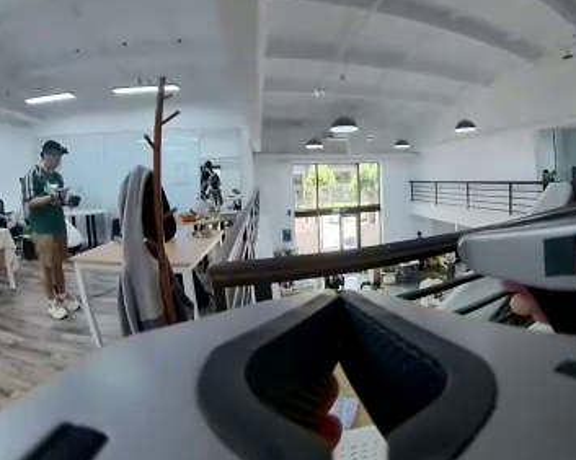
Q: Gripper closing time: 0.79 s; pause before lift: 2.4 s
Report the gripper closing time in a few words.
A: 0.79 s
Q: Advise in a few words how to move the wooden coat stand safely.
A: Grip the pole, keep it upright
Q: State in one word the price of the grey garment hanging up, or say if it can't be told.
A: Unknown
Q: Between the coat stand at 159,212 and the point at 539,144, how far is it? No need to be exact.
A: roughly 7.3 m
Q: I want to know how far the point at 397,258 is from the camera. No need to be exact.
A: roughly 0.9 m
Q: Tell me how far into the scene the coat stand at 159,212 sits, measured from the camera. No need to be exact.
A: roughly 1.0 m
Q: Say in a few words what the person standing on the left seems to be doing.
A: Holding and operating a handheld device
